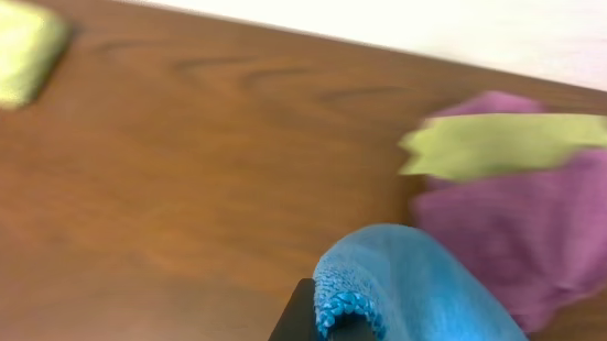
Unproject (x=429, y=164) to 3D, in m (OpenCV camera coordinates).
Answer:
(0.139, -0.007, 0.390)

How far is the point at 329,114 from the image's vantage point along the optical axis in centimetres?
44.2

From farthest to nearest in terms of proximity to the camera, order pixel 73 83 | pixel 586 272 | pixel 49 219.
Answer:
pixel 73 83 > pixel 49 219 > pixel 586 272

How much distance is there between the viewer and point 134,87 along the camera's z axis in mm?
463

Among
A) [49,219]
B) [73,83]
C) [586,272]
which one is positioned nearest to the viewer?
[586,272]

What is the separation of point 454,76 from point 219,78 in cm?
30.7

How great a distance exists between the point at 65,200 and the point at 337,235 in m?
0.299

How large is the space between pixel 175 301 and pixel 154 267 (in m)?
0.042

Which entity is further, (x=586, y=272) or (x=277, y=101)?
(x=277, y=101)

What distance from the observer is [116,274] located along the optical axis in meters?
0.362

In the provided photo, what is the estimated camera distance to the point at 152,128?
1.432ft

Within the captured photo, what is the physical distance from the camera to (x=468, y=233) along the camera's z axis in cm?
35.1

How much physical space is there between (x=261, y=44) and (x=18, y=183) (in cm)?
33.3

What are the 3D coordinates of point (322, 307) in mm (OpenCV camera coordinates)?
(4, 28, 74)

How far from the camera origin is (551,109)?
44.3 centimetres

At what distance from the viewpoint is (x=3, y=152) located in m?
0.425

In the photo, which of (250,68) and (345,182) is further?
(250,68)

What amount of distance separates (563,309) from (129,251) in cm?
44.3

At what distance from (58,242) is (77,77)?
220 millimetres

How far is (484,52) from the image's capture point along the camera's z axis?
46.7 cm

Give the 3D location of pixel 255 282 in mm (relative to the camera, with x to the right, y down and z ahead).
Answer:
(-48, 112, 358)

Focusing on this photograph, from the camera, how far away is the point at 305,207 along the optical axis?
0.391 m

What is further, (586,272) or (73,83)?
(73,83)
